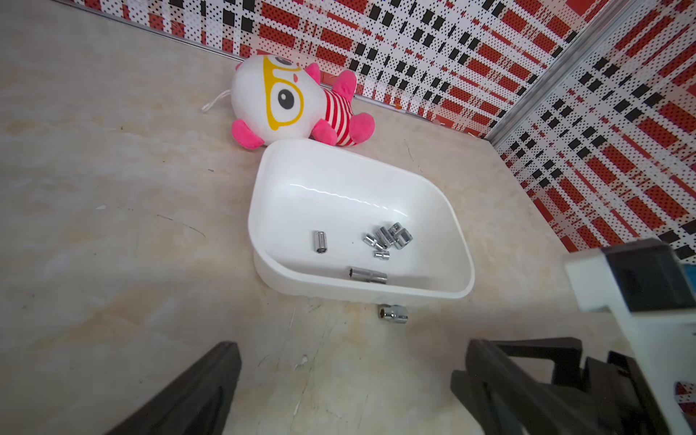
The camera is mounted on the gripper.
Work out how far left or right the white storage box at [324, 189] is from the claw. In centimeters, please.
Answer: 3.6 left
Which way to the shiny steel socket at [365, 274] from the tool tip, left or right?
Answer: right
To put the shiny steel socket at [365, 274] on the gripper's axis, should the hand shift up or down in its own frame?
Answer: down
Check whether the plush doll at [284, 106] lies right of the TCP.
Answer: No
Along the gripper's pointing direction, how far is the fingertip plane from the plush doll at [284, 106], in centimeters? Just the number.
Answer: 26.2
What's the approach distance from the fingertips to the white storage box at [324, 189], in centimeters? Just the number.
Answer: 24.9
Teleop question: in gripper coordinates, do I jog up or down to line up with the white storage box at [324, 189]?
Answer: down
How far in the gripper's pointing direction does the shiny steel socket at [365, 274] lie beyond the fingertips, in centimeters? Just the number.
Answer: 16.6
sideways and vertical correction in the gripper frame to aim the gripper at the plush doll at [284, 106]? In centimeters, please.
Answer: 8.3 left and 6.4 up
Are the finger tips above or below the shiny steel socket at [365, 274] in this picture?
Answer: Below
